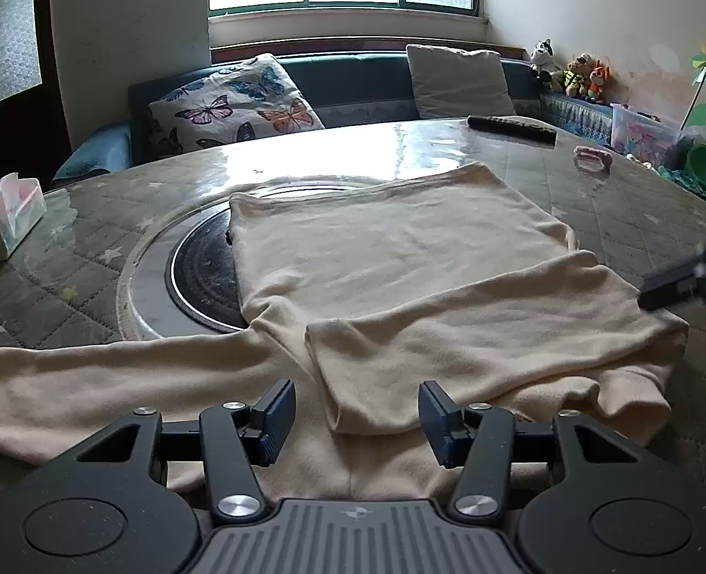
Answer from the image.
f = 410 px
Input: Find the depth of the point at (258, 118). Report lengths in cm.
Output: 144.0cm, roughly.
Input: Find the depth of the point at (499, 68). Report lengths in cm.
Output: It's 187.9cm away.
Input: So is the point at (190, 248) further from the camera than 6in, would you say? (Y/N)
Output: Y.
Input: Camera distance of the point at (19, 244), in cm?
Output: 35.9cm, roughly.
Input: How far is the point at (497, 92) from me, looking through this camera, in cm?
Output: Maybe 190.7cm.
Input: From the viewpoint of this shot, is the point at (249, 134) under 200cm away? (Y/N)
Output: Y.
